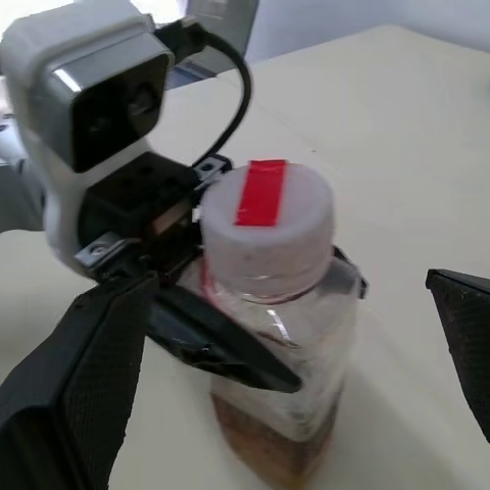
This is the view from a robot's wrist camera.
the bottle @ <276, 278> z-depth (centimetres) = 11.4
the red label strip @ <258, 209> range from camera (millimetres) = 113
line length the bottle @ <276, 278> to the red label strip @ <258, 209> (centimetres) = 2.0
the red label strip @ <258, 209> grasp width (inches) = 0.5
